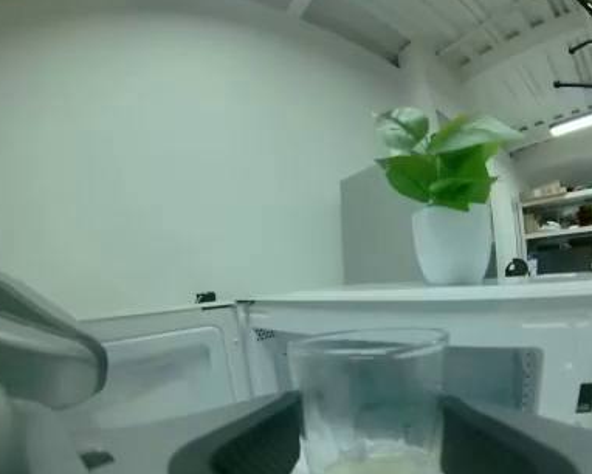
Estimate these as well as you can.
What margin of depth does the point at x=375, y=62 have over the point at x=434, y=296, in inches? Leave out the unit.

54

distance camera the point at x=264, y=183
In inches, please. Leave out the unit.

41

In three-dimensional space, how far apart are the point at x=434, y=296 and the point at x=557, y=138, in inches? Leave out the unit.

155

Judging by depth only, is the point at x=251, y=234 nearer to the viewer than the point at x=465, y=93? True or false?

true

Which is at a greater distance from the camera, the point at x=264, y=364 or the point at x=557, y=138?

point at x=557, y=138

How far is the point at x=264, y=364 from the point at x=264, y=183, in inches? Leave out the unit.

34

